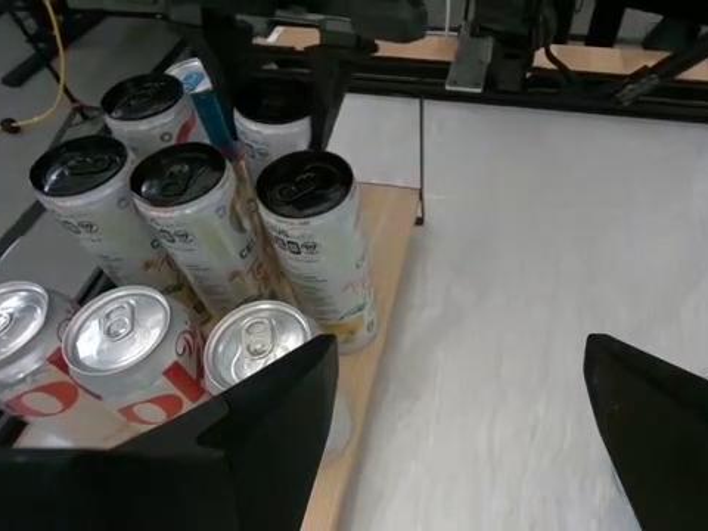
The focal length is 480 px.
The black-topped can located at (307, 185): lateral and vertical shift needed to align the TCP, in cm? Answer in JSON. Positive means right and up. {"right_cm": -6.9, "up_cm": 1.0}
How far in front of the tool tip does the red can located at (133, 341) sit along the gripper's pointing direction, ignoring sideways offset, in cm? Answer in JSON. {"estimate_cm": 12.0}
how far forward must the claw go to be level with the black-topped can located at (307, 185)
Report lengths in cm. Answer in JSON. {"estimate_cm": 16.5}
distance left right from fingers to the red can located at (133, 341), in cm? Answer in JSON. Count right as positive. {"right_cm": -15.5}
